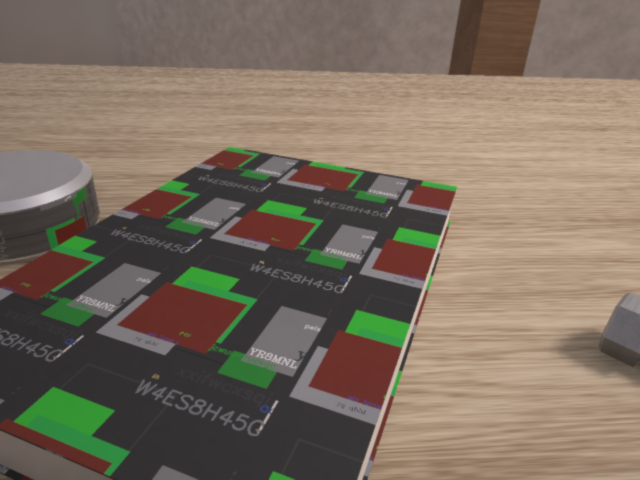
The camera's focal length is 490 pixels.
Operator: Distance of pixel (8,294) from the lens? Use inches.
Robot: 7.5 in
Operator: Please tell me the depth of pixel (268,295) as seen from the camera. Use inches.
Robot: 7.7 in
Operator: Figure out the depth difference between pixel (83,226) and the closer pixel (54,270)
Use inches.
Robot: 2.6 in
